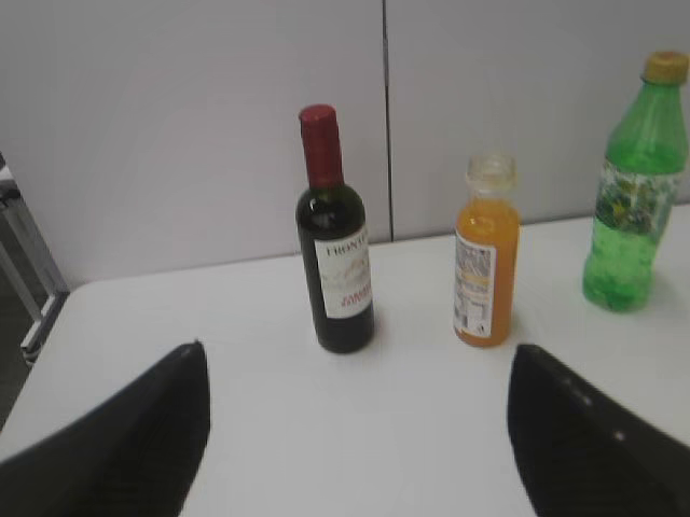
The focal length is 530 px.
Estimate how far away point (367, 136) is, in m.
0.58
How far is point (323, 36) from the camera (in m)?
0.51
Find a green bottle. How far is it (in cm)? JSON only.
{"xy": [648, 144], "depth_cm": 42.8}
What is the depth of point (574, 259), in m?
0.61
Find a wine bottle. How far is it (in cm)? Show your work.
Pixel: (331, 221)
Edges: (299, 233), (364, 223)
Span in the image = sqrt((364 - 299)^2 + (233 - 223)^2) = 66 px
Physical span ≈ 5.5 cm
Distance from the camera = focal length * physical span / span in the image = 530 * 5.5 / 66 = 44.2 cm
